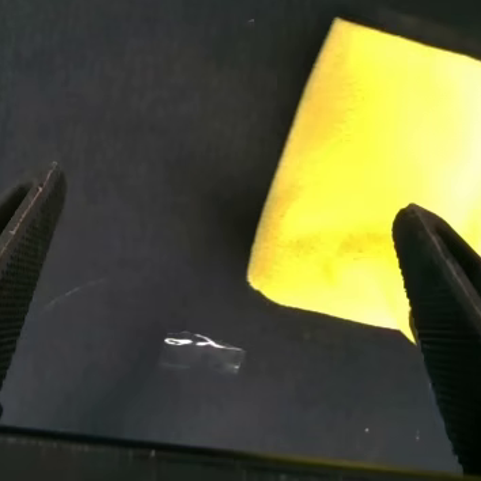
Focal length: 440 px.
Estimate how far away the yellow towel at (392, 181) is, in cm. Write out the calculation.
True size ≈ 14.0 cm
Opposite edges: (347, 318), (437, 49)
Apparent size = √((437 - 347)² + (318 - 49)²) = 284 px
Distance from the camera = focal length · true size / apparent size = 440 · 14.0 / 284 = 21.7 cm
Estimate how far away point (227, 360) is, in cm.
32.8
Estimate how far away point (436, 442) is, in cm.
36.8
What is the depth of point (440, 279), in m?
0.097
